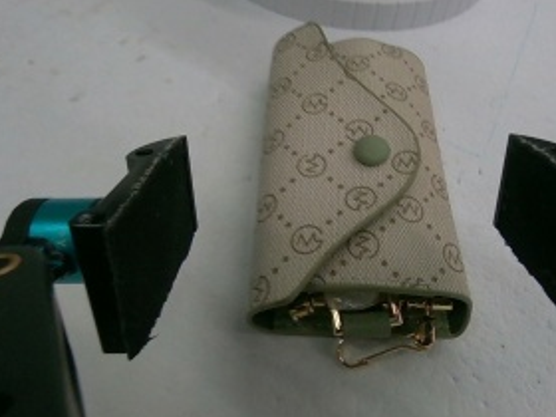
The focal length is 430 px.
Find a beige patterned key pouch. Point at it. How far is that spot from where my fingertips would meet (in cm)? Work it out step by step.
Where the fingertips would meet: pixel (345, 211), depth ≈ 11.2 cm
Beige patterned key pouch: pixel (360, 277), depth ≈ 10.7 cm
Ahead = object depth - fingertip depth = 10.7 - 11.2 = -0.5 cm
Right of the fingertips ≈ 0.3 cm
Down from the fingertips ≈ 1.6 cm
Total distance = √(ahead² + right² + down²) = √((-0.5)² + 0.3² + 1.6²) = 1.7 cm
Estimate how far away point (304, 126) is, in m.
0.131
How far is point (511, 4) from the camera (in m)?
0.237
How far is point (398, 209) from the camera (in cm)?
11.9
